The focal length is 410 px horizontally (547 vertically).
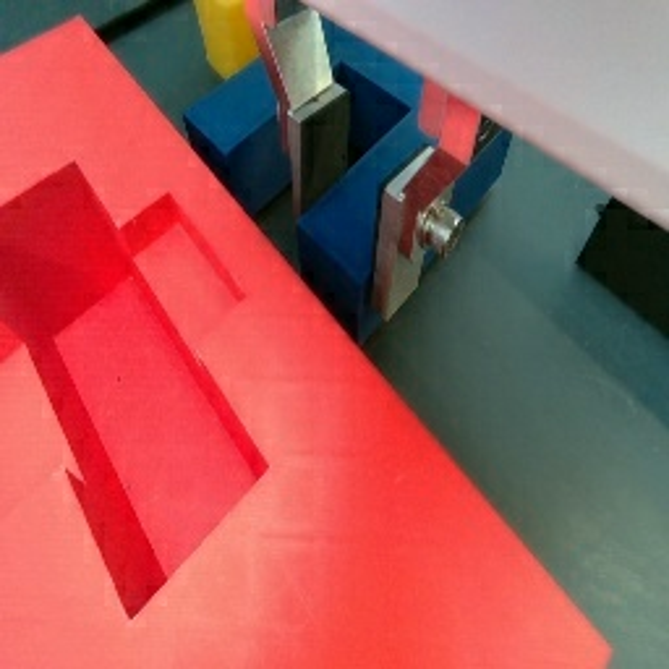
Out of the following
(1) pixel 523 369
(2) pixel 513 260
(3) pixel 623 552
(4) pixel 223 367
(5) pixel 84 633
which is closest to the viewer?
(5) pixel 84 633

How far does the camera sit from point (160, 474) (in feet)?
0.444

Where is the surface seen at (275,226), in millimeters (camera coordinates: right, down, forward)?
(-24, -40, 194)

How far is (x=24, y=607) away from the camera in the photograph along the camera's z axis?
78 millimetres

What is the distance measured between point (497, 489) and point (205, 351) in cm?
10.3

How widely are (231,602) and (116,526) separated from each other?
4.3cm

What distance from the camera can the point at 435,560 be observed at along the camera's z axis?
0.263 feet

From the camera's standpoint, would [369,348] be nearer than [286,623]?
No

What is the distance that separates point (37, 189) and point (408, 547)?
0.135 m

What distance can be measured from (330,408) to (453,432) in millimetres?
72

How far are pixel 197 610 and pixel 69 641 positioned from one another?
24mm

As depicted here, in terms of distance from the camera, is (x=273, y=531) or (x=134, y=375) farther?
(x=134, y=375)

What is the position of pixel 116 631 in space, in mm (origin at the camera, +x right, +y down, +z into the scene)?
(-39, 41, 76)

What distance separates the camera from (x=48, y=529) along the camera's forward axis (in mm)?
84

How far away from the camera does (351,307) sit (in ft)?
0.488

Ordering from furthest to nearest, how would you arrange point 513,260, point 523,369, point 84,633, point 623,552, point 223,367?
1. point 513,260
2. point 523,369
3. point 623,552
4. point 223,367
5. point 84,633

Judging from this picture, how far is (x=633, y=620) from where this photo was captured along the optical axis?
0.123m

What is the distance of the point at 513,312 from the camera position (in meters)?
0.169

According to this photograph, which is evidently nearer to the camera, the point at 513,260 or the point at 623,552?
the point at 623,552

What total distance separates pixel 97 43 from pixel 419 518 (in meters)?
0.176

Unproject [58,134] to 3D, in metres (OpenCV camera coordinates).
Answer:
(-0.090, -0.051, 0.137)

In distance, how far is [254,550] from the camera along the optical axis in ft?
0.268

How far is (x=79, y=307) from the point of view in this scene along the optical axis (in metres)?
0.160
